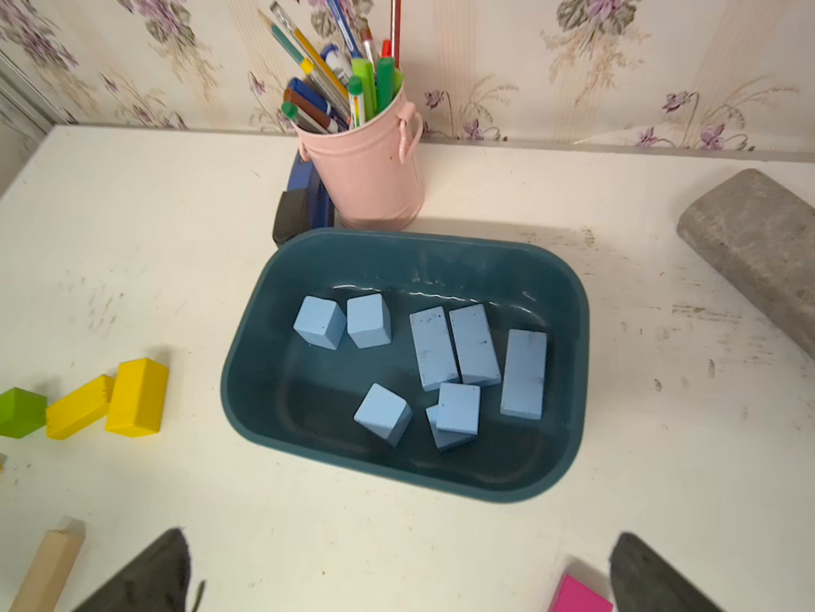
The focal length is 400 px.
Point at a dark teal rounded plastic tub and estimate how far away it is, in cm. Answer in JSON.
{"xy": [294, 388], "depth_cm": 34.3}
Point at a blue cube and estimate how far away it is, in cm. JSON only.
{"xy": [322, 321], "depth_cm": 33.0}
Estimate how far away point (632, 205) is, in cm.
35.8
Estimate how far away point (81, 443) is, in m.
0.36
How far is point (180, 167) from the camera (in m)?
0.50
